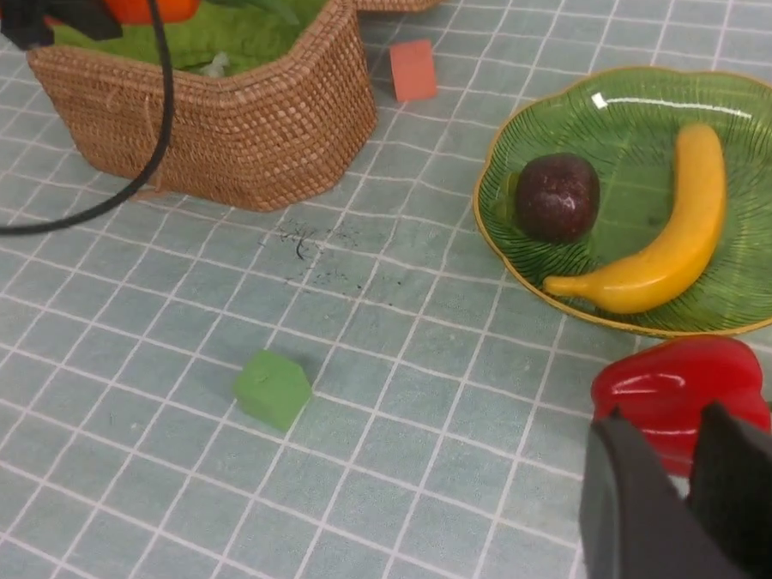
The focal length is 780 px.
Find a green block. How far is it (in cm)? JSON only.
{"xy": [273, 386], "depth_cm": 49.8}
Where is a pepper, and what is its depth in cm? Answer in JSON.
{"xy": [678, 384], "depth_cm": 41.4}
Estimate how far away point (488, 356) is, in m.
0.522
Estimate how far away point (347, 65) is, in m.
0.591
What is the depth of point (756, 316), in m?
0.482
